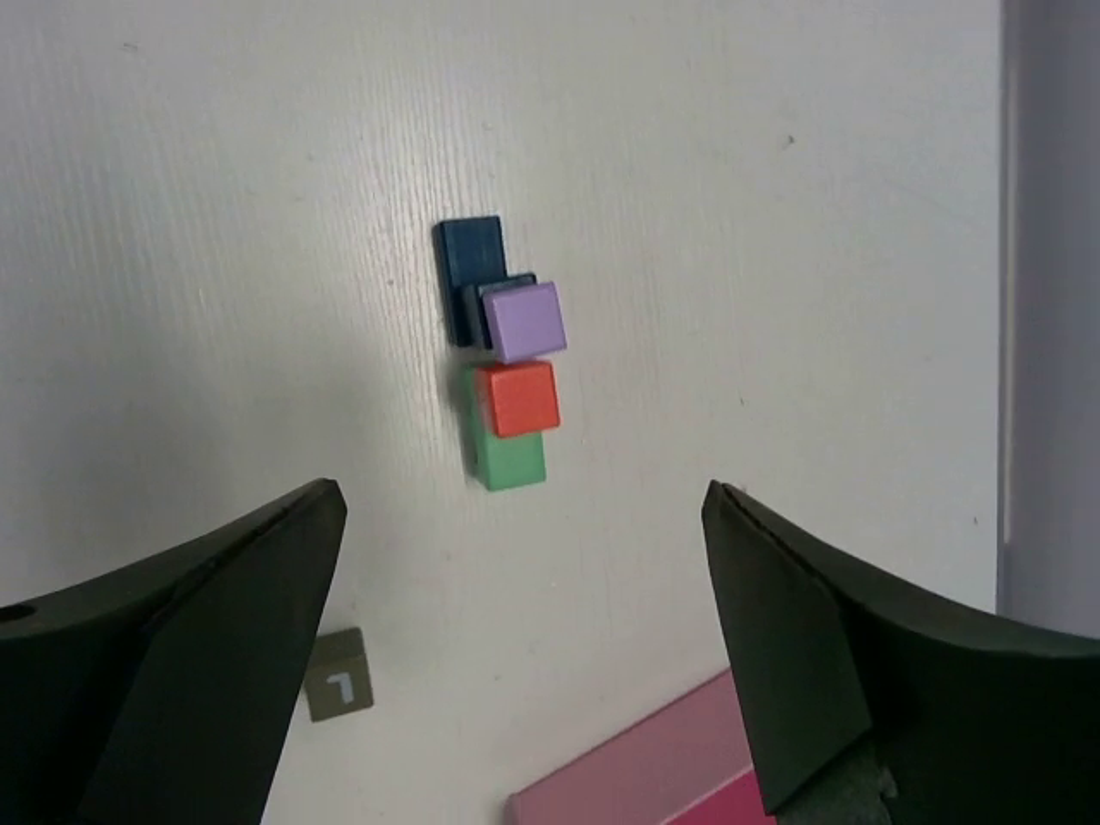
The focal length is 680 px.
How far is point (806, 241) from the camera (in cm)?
39.7
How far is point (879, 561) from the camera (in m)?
0.455
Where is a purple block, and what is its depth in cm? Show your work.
Location: (525, 313)
Endpoints: (490, 330), (561, 315)
Size in the image = √((561 - 490)² + (330 - 315)²) = 73 px
Real size ≈ 3.1 cm
Depth = focal length × real size / size in the image = 680 × 3.1 / 73 = 28.9 cm
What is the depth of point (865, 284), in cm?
41.6
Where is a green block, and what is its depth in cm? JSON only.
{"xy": [509, 463], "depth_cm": 32.4}
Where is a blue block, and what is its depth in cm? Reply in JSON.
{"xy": [471, 293], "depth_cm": 29.8}
